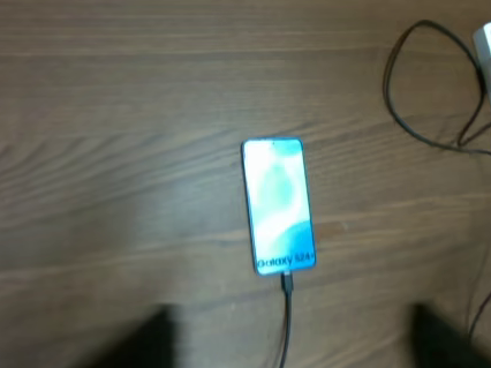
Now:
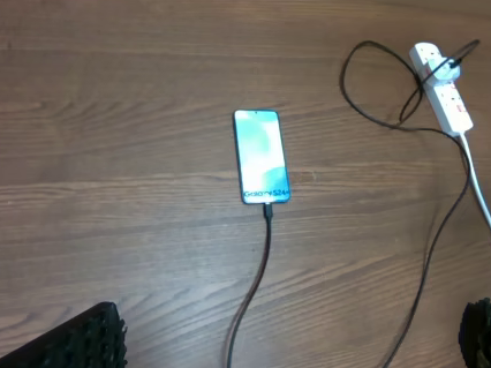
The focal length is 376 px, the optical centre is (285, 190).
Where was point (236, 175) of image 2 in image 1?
[247, 237]
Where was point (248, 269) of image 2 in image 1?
[261, 362]
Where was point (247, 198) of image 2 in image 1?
[261, 269]
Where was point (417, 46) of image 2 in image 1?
[486, 28]
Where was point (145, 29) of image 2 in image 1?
[112, 13]
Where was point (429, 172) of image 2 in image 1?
[482, 206]
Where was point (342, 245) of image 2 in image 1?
[376, 315]
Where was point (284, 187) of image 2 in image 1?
[308, 249]
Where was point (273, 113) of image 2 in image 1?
[296, 141]
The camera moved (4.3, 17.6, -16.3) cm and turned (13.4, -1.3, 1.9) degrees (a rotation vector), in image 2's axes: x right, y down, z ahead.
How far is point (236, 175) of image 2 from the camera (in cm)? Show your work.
Match in image 1: (247, 237)
Lens distortion: small
Without the rotation = (247, 237) rotated by (-13.4, 1.3, -1.9) degrees = (257, 332)
Disparity in y = 332 - 175 = 157 px
Pixels from centre = 332 - 190 = 142 px
Depth = (focal length * move down - pixels from centre * move ahead) / disparity = (376 * 17.6 - 142 * (-16.3)) / 157 = (6617.6 - (-2314.6)) / 157 = 8932.2 / 157 = 56.9 cm
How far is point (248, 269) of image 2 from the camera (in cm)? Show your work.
Match in image 1: (261, 362)
Lens distortion: small
Without the rotation = (261, 362) rotated by (-13.4, 1.3, -1.9) degrees = (275, 484)
Disparity in y = 484 - 269 = 215 px
Pixels from centre = 484 - 190 = 294 px
Depth = (focal length * move down - pixels from centre * move ahead) / disparity = (376 * 17.6 - 294 * (-16.3)) / 215 = (6617.6 - (-4792.2)) / 215 = 11409.8 / 215 = 53.1 cm
